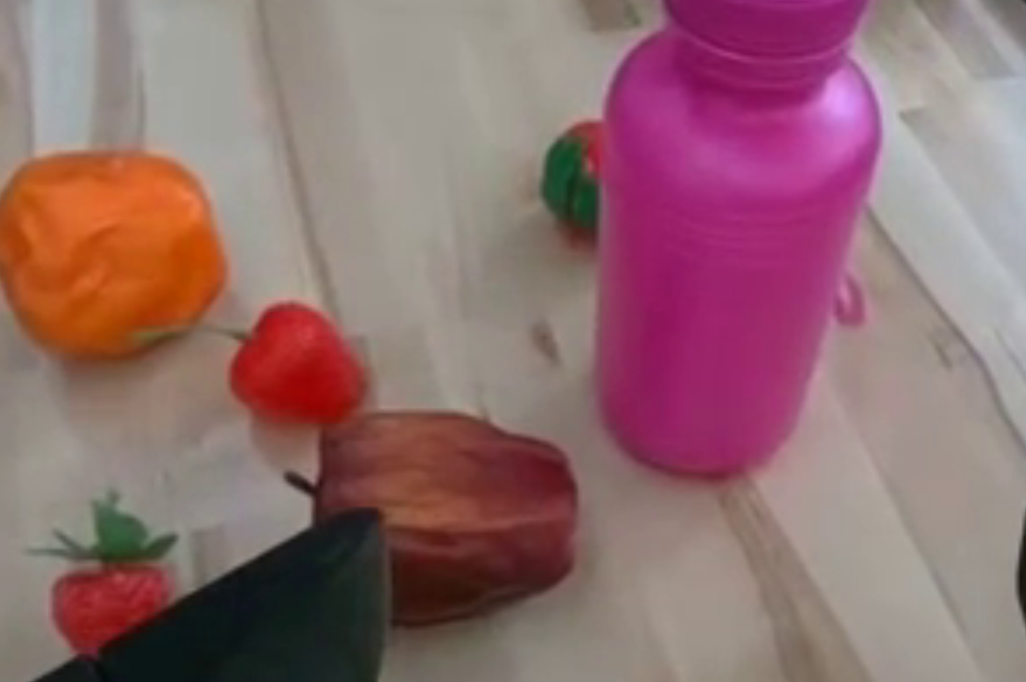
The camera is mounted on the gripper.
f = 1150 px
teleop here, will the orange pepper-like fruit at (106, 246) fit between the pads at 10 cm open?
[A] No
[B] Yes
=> B
